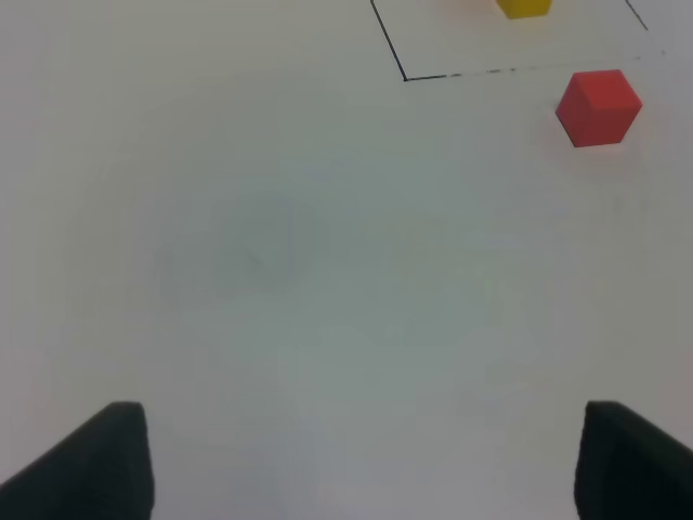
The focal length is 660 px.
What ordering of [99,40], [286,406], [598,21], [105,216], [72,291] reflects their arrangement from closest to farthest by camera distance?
[286,406] < [72,291] < [105,216] < [99,40] < [598,21]

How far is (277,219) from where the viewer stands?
0.424 m

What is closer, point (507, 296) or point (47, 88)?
point (507, 296)

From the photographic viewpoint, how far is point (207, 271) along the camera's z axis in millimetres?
398

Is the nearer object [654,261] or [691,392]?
[691,392]

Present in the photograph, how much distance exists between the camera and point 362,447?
34.2 centimetres

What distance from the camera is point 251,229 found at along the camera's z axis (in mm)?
418

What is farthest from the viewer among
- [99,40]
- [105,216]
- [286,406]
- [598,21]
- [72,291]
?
[598,21]

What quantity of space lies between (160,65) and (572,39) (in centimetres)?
33.3

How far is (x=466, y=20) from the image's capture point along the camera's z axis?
558 mm

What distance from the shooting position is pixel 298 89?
1.622 feet

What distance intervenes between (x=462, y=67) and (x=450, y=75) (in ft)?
0.046

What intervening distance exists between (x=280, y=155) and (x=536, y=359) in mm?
215

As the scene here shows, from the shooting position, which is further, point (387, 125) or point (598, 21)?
point (598, 21)

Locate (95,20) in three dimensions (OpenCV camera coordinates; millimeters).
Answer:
(-196, -186, 523)

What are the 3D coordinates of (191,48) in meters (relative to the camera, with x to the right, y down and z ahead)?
(-0.119, -0.161, 0.512)

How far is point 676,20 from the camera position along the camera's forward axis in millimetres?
577

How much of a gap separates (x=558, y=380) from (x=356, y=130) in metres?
0.220

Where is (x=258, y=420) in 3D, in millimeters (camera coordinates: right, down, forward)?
(-45, 86, 346)

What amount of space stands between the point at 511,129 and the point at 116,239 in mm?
286

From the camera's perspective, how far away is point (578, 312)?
399mm

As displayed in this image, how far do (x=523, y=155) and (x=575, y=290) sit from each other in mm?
114

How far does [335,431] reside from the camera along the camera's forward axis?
346 millimetres
